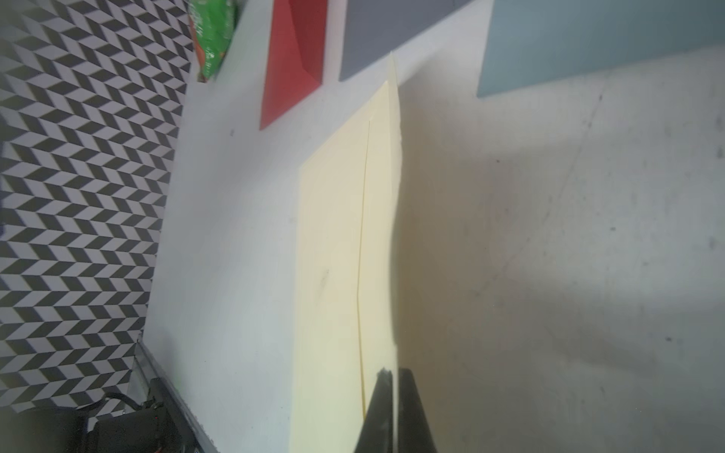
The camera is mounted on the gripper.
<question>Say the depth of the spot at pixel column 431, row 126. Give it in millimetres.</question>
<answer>134</answer>
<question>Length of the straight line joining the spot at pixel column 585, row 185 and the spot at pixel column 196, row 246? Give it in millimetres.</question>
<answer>435</answer>
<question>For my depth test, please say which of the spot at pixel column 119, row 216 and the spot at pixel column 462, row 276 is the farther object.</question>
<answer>spot at pixel column 119, row 216</answer>
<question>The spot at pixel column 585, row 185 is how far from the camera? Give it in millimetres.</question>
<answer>90</answer>
